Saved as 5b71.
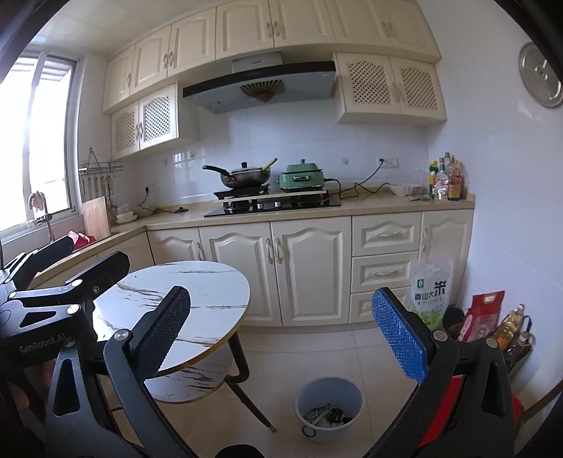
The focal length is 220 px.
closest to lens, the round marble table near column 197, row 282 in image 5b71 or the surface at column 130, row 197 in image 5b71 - the round marble table near column 197, row 282 in image 5b71
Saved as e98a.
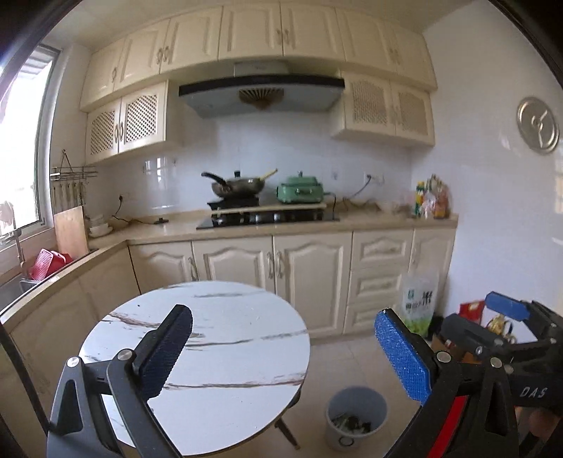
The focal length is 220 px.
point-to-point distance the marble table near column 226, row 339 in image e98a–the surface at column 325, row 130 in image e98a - 1722 mm
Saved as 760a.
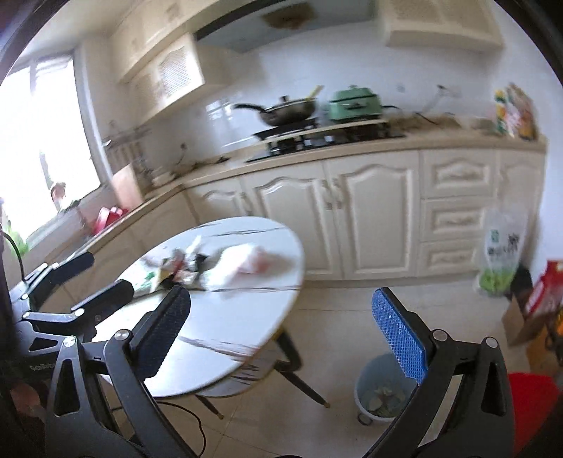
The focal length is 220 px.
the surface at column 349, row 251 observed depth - 1023 mm
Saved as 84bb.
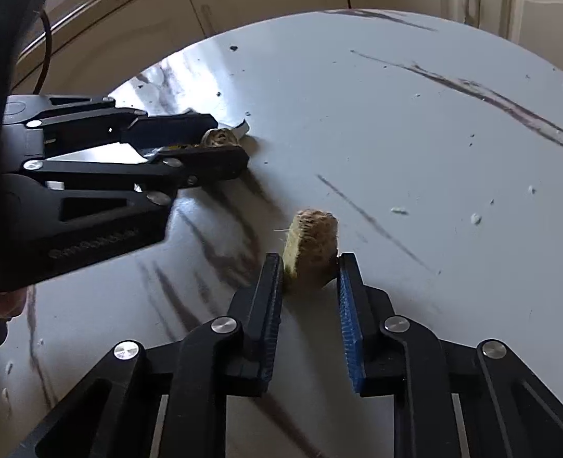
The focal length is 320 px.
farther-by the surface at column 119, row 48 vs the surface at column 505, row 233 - 386 mm
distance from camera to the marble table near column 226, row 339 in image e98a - 376 mm
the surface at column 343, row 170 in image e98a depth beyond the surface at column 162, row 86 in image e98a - 668 mm
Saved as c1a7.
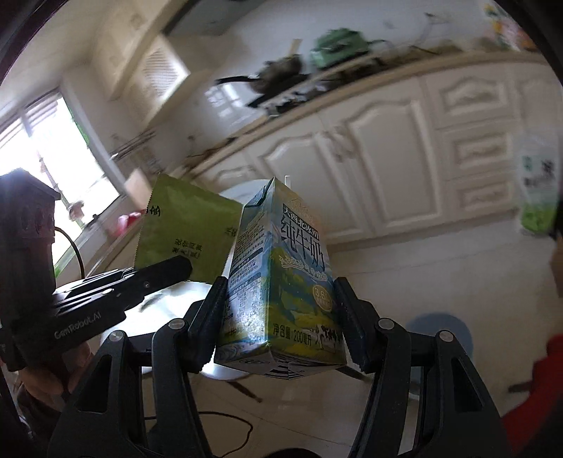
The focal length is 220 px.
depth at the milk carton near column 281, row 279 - 90 mm
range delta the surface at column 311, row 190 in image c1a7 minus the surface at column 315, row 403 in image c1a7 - 365 mm
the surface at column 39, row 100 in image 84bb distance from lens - 140 mm
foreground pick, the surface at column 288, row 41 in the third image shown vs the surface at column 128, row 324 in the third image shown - the surface at column 128, row 324 in the third image shown
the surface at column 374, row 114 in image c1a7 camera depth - 633 mm
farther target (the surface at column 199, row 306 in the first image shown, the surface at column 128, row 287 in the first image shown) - the surface at column 128, row 287 in the first image shown
